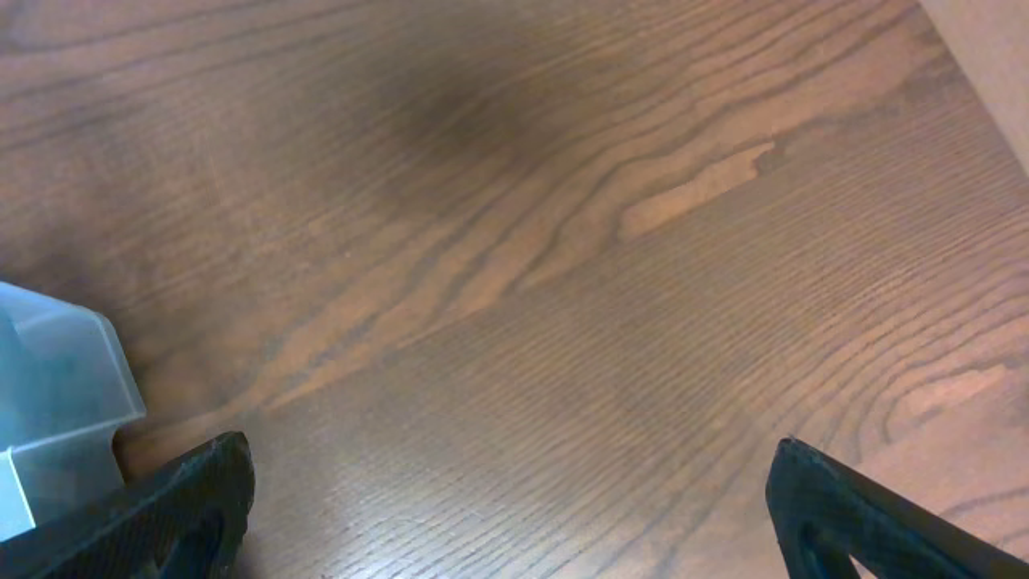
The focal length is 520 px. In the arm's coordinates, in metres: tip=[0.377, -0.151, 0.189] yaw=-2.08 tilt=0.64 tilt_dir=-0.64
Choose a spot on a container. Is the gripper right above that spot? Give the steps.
Container: at (69, 393)
Where the gripper would land: (476, 422)
Gap right in the image ≈ -0.188 m
Gap up in the image ≈ 0.014 m
Image right, in the arm's axes = (cos(yaw), sin(yaw)) = (cos(-2.08), sin(-2.08)) = (-0.487, -0.873)
Image up, in the arm's axes = (-sin(yaw), cos(yaw)) = (0.873, -0.487)
Move = gap right · image right + gap up · image up = -0.188 · (-0.487, -0.873) + 0.014 · (0.873, -0.487) = (0.104, 0.157) m
Target = tip + move = (0.377, -0.151) + (0.104, 0.157) = (0.481, 0.006) m
Length of the move = √(0.104² + 0.157²) = 0.188 m
Lined up (within 0.02 m)? 0.188 ≥ 0.02, so no
